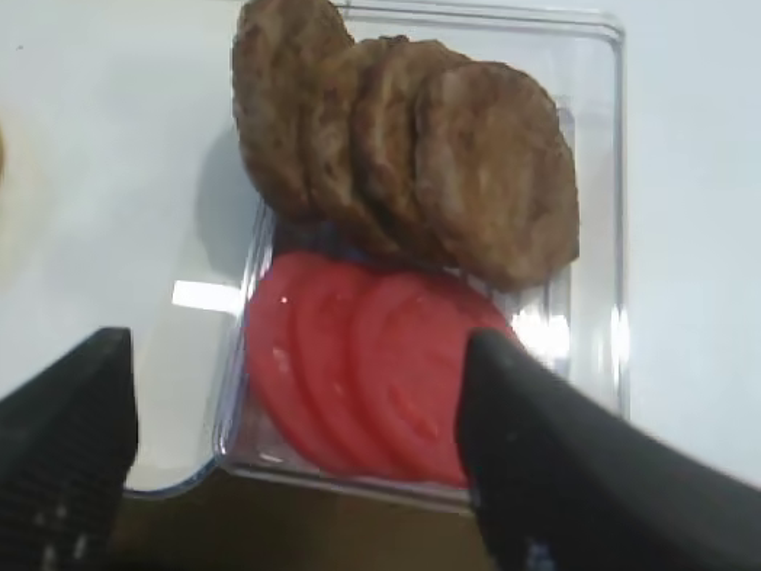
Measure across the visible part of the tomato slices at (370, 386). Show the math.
True span ~ 7.6 cm
Edge pixels: (355, 476), (391, 271)
Span in the image = sqrt((391 - 355)**2 + (476 - 271)**2) = 208 px
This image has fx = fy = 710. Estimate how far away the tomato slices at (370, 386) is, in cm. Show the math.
Distance = focal length * true span / span in the image = 710 * 7.6 / 208 = 25.9 cm
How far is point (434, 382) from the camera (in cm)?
24.7
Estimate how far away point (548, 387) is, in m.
0.10
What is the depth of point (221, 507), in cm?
27.3
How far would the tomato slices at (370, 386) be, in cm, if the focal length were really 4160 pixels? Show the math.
Distance = focal length * true span / span in the image = 4160 * 7.6 / 208 = 152.0 cm
